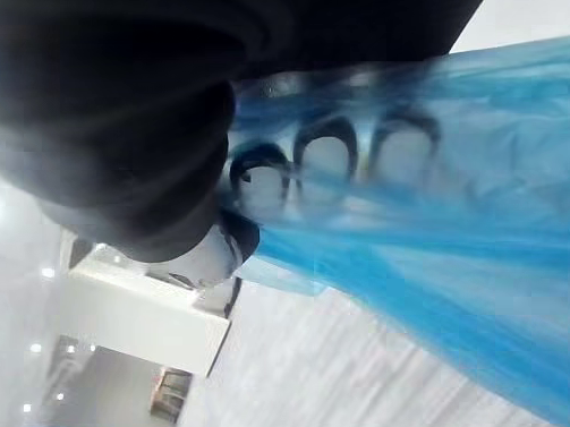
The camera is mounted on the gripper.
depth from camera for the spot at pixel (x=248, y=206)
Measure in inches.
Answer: 3.3 in
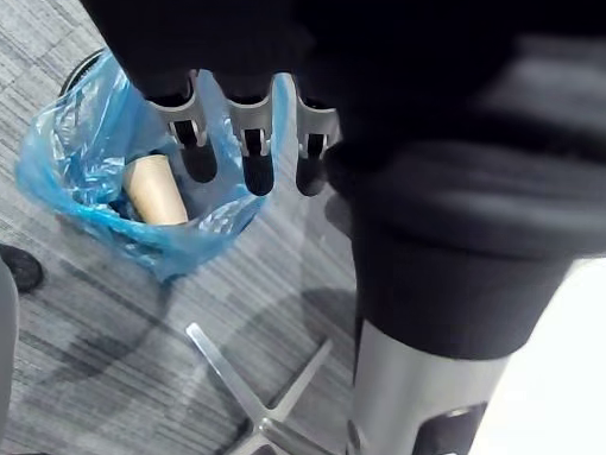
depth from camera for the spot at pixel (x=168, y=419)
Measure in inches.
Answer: 23.7 in
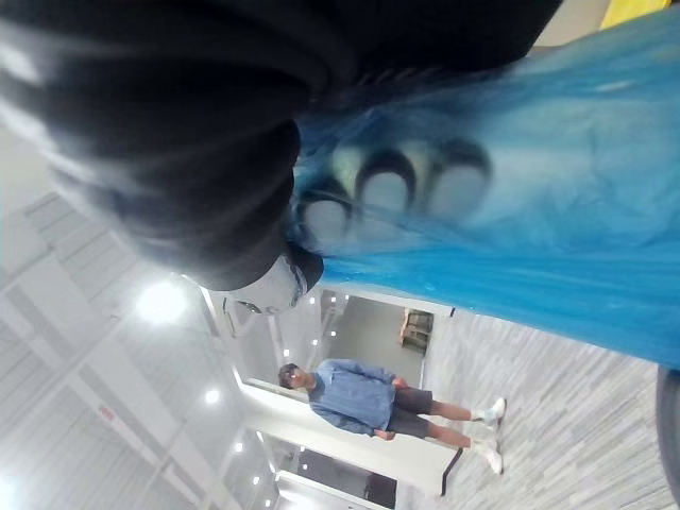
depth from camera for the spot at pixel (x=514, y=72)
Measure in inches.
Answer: 2.7 in
